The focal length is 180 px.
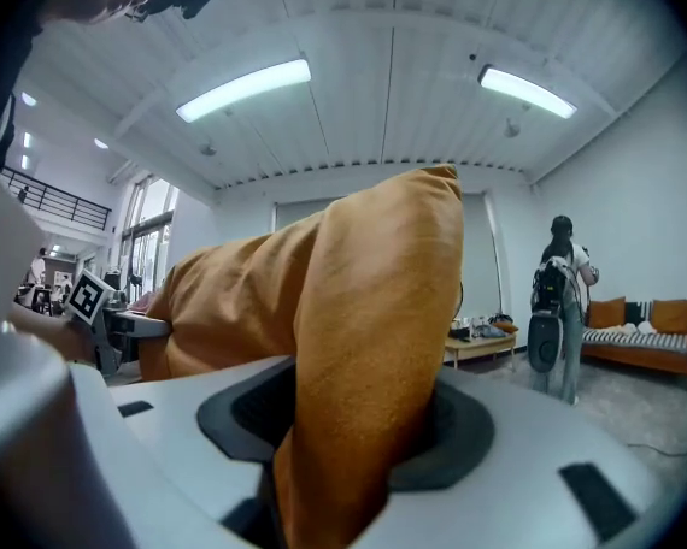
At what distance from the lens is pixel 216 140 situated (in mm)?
1662

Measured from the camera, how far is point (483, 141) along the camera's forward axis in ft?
5.67

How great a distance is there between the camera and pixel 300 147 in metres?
2.04

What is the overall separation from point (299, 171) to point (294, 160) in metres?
0.27

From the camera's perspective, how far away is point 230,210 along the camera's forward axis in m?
2.80

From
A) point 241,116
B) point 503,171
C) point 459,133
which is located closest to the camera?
point 241,116

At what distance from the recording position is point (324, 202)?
110.87 inches

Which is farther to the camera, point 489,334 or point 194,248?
point 194,248

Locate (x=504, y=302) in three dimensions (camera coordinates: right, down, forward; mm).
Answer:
(2465, 447, 2244)

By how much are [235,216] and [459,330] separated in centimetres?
378.4

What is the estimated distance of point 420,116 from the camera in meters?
1.54

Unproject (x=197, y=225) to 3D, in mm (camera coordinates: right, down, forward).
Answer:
(-2756, -906, 2841)

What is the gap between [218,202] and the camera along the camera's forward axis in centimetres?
283.8

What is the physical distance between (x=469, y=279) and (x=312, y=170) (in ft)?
9.57

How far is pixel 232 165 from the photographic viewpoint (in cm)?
218.9

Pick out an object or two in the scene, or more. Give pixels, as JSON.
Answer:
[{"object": "pillow", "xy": [369, 365]}]

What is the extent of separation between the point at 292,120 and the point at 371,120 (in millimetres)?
880

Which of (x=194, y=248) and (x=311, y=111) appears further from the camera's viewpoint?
(x=194, y=248)
